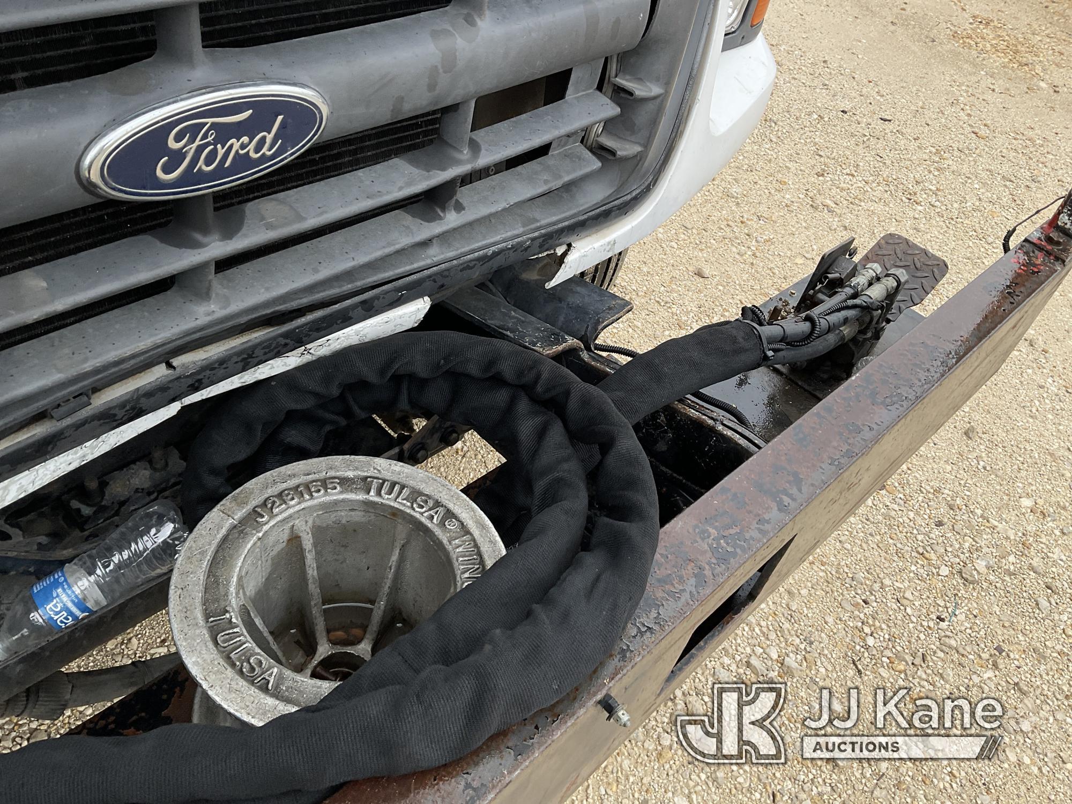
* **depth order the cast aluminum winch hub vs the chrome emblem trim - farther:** the cast aluminum winch hub
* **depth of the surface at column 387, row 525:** 1.35 metres
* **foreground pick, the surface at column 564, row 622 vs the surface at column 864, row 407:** the surface at column 564, row 622
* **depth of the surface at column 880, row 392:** 1.42 metres
